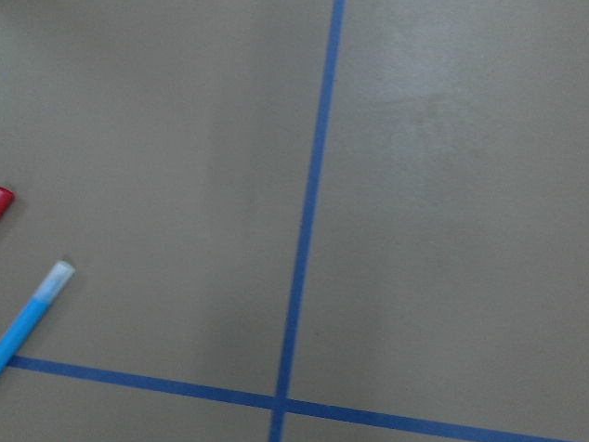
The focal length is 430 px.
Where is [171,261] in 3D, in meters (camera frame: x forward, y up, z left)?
(0.364, -0.034, 0.105)

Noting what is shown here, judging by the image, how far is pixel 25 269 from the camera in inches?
14.97

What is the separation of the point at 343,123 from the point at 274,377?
21.5 centimetres

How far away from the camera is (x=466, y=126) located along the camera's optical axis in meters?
0.35

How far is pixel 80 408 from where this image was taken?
0.35 m

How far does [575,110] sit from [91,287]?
1.400 ft

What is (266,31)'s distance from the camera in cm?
38.6

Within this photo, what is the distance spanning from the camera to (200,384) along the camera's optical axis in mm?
346

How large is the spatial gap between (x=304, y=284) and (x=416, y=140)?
0.493ft

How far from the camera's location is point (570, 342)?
316mm

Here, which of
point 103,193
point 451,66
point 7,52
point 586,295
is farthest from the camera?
point 7,52

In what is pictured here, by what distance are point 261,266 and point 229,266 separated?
1.09 inches

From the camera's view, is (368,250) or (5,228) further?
(5,228)

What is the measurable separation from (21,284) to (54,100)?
172mm

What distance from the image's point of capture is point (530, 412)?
31.3 cm

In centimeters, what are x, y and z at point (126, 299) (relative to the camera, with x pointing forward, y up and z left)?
(36.4, -6.7, 14.2)

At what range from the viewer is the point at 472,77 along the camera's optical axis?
0.35 meters

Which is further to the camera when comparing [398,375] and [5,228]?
[5,228]

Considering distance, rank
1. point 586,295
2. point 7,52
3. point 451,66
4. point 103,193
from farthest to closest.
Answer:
point 7,52, point 103,193, point 451,66, point 586,295

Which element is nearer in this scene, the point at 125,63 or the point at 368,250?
the point at 368,250

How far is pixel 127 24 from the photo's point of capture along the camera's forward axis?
40.6cm

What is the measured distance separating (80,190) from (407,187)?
0.941 ft

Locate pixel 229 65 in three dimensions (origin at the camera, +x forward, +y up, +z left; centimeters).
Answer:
(38.5, 14.0, 5.9)
